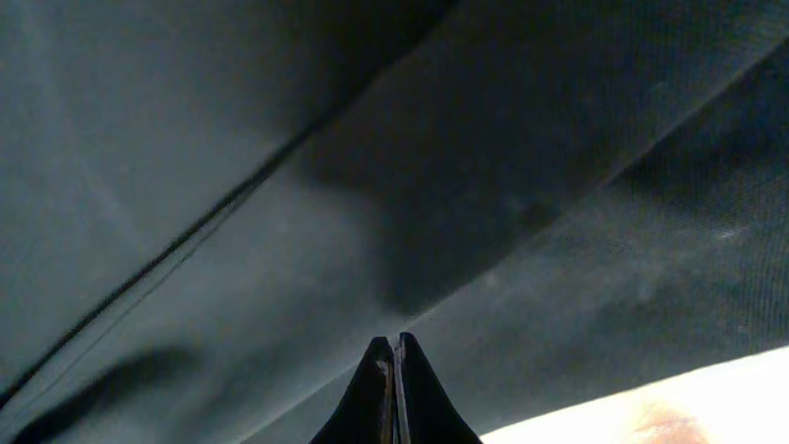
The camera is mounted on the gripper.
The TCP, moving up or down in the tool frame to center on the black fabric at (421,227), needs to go 2 centimetres up.
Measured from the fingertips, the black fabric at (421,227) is 4 centimetres away.
